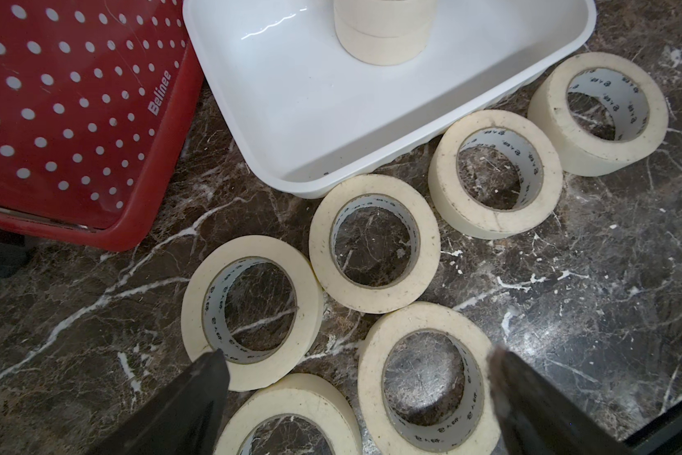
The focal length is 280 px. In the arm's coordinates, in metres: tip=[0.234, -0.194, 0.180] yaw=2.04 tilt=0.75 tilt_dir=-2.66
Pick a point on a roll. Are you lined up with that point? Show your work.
Roll: at (258, 368)
Where the gripper would land if lowered straight down: (360, 319)
Error right in the image ≈ -0.081 m
Error up in the image ≈ -0.032 m
Image right, in the arm's axes = (cos(yaw), sin(yaw)) = (cos(2.04), sin(2.04)) = (-0.452, 0.892)
Image up, in the arm's axes = (-sin(yaw), cos(yaw)) = (-0.892, -0.452)
Move = error right · image right + error up · image up = -0.081 · (-0.452, 0.892) + (-0.032) · (-0.892, -0.452) = (0.065, -0.058) m
Target = tip + move = (0.234, -0.194) + (0.065, -0.058) = (0.299, -0.252) m
Length of the move = √(0.065² + (-0.058)²) = 0.087 m
Lined up (within 0.02 m)? 0.087 ≥ 0.02, so no
